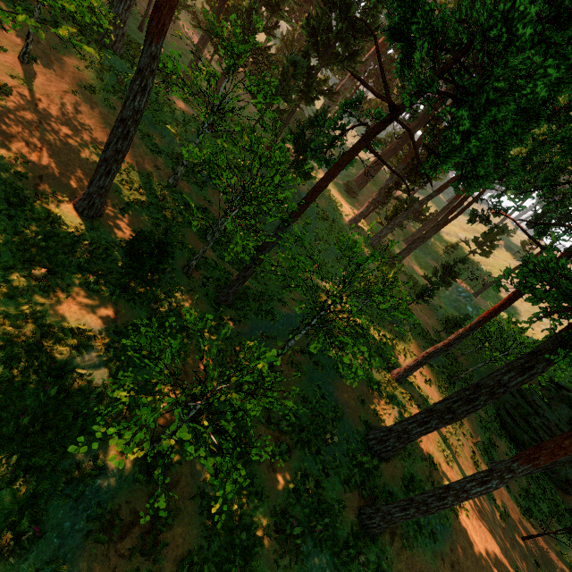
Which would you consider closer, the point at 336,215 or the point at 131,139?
the point at 131,139

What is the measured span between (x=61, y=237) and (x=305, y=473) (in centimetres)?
1278

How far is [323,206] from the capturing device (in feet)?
103

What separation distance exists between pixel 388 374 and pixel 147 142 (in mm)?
22379

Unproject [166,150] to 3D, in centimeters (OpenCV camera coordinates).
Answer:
(-873, -991, 2094)

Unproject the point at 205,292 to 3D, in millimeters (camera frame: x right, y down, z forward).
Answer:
(-4211, 349, 14891)

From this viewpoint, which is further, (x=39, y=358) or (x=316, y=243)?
(x=316, y=243)

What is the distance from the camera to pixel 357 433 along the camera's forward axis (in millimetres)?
13156

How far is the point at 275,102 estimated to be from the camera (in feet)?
59.2

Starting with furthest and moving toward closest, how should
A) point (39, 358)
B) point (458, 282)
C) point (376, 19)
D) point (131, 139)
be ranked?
1. point (458, 282)
2. point (376, 19)
3. point (131, 139)
4. point (39, 358)

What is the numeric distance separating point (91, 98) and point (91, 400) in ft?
62.8

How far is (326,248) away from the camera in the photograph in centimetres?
2747

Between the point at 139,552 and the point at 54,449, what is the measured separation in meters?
3.18

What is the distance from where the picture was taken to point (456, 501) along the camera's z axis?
8648mm

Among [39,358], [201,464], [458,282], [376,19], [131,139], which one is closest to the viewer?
[39,358]

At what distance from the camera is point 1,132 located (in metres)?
11.9

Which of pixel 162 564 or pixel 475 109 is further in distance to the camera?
pixel 475 109

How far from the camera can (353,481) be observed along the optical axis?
37.0 ft

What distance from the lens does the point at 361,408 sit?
47.9 ft

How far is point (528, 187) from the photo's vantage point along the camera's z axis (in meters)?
15.4

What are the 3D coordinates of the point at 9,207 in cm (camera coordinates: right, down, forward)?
(-991, -280, 1024)

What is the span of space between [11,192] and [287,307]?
46.9 ft

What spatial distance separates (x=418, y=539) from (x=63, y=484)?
40.8 feet
